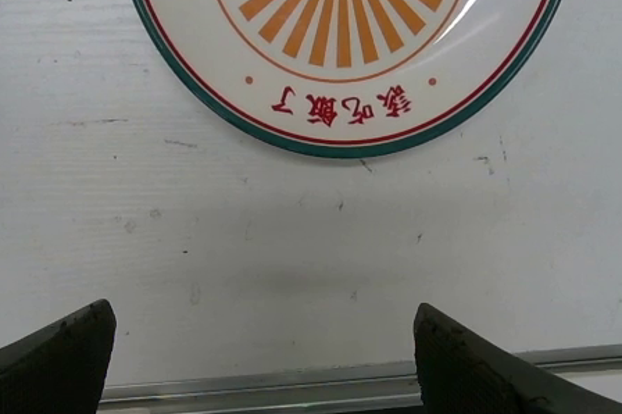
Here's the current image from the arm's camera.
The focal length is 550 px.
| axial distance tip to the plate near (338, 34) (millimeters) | 160 |
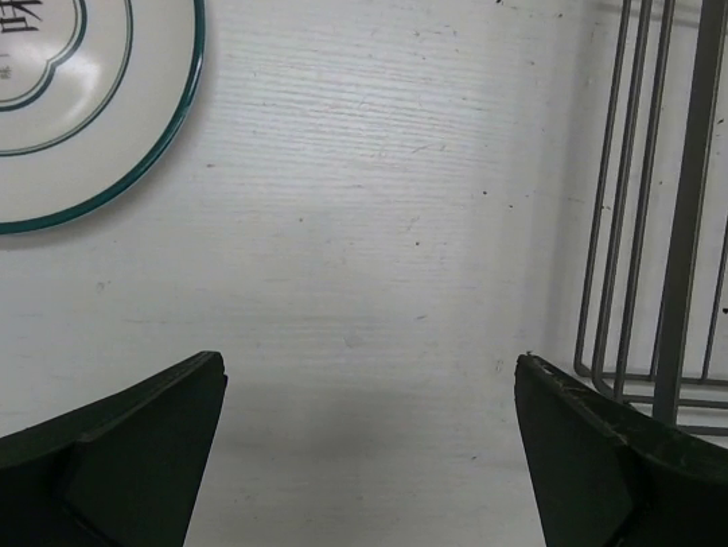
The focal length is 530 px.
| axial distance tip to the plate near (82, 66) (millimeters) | 146 |
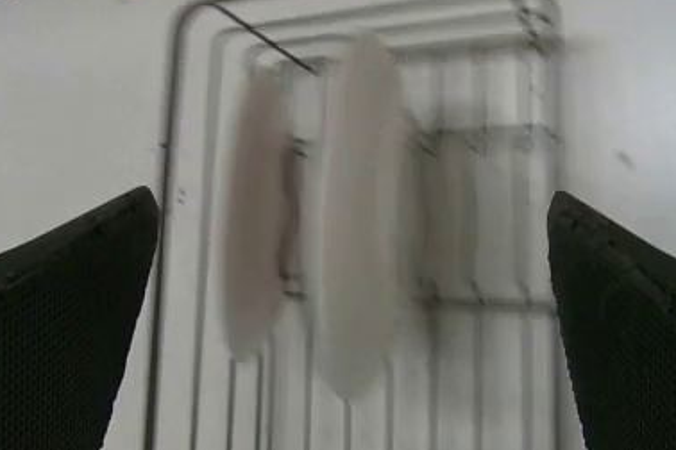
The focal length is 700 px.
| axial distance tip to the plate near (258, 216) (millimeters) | 128 |
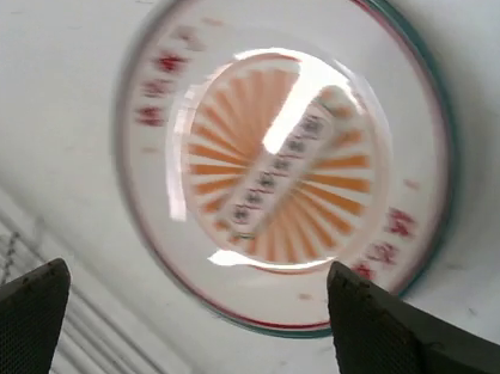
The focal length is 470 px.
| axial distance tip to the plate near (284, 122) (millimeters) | 118 |
